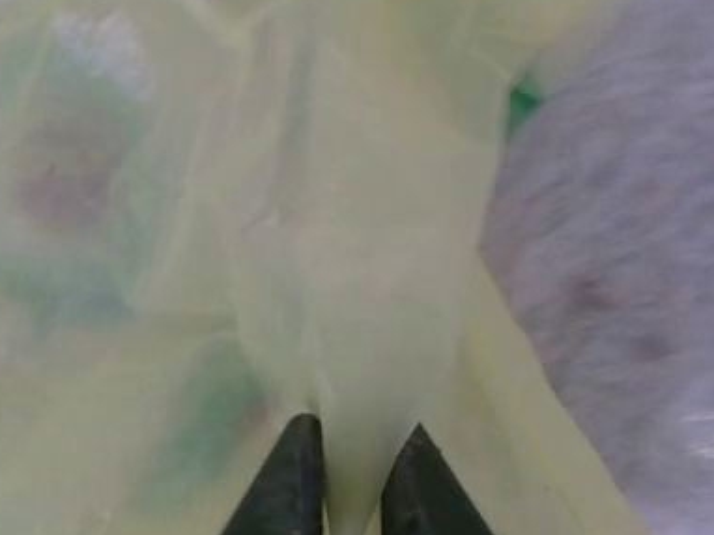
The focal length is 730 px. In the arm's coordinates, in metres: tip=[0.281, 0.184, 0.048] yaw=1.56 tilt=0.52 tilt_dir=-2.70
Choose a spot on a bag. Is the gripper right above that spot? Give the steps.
Bag: pixel (129, 70)
Going straight down, the gripper lands at: (403, 379)
Error right in the image ≈ -0.056 m
Error up in the image ≈ 0.058 m
Image right, in the arm's axes = (cos(yaw), sin(yaw)) = (cos(1.56), sin(1.56)) = (0.011, 1.000)
Image up, in the arm's axes = (-sin(yaw), cos(yaw)) = (-1.000, 0.011)
Move = error right × image right + error up × image up = -0.056 × (0.011, 1.000) + 0.058 × (-1.000, 0.011) = (-0.059, -0.055) m
Goal = tip + move = (0.281, 0.184) + (-0.059, -0.055) = (0.222, 0.129) m
Distance to move = √((-0.059)² + (-0.055)²) = 0.081 m
Lined up (within 0.02 m)? 0.081 ≥ 0.02, so no
